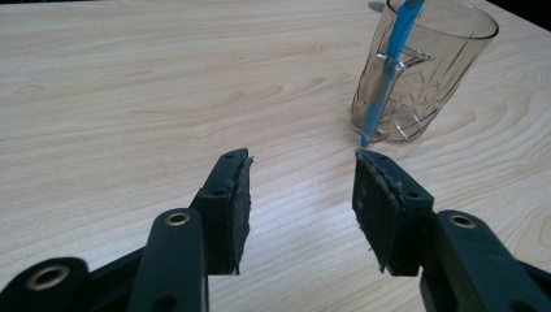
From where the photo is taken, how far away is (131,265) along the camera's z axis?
0.06m

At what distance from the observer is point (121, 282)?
62mm

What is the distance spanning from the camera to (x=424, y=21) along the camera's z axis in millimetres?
233

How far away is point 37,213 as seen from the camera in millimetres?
175

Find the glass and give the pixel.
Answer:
(421, 72)

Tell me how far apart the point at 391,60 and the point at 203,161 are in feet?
0.49

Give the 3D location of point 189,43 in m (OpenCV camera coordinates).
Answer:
(-0.100, -0.130, 0.323)

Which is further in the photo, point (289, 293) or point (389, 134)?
point (389, 134)

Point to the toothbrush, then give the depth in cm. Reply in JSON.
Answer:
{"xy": [391, 72], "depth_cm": 18.4}

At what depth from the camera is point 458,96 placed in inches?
12.31

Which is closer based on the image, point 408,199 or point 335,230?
point 408,199

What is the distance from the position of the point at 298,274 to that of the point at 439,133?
0.652 feet

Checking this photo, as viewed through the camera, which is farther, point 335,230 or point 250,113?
point 250,113

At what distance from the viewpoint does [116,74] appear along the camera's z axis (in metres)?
0.27

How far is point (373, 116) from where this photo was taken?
0.21 meters

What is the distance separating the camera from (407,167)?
23.6 centimetres

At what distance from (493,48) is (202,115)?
425 millimetres

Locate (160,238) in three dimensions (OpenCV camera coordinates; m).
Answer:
(-0.026, 0.018, 0.063)

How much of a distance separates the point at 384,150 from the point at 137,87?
0.23 metres
